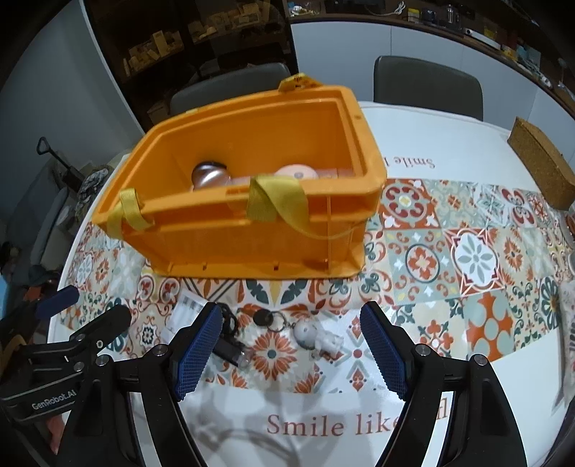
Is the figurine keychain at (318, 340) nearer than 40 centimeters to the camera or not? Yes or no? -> Yes
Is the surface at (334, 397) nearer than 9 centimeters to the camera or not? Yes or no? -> No
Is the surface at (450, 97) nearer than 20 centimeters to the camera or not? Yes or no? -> No
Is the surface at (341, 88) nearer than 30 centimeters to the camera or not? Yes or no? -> Yes
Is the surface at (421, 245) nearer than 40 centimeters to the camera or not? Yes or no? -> Yes
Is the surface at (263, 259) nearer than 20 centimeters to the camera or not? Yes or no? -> No
